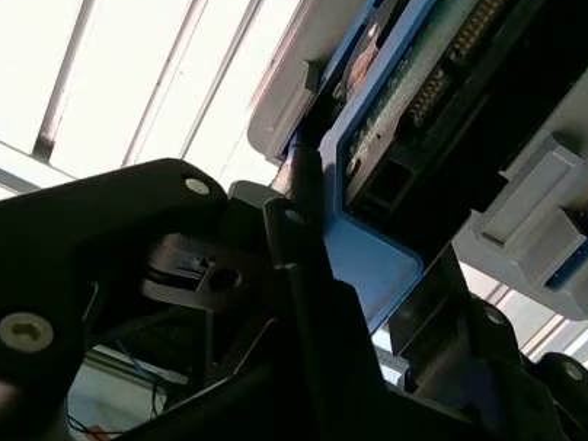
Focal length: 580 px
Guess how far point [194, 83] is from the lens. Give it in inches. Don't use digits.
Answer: ten inches
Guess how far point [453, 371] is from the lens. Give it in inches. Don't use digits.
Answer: four inches
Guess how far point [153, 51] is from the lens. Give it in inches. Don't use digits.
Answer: ten inches
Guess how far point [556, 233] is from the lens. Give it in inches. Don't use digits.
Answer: ten inches
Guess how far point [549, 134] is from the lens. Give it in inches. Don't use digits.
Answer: ten inches
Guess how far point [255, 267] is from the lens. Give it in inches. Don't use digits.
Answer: four inches
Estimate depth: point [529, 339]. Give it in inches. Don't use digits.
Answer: thirteen inches
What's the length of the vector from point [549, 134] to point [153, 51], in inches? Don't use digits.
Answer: seven inches
